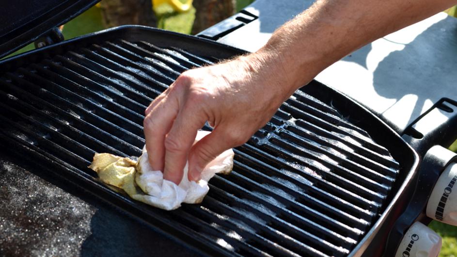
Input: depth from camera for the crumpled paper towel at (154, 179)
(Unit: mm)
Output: approx. 901 millimetres
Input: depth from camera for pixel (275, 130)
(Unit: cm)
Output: approx. 104.0 centimetres
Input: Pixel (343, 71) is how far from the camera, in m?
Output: approx. 1.148 metres
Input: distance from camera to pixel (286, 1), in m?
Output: approx. 1.280 metres
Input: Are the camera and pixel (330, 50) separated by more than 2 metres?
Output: no
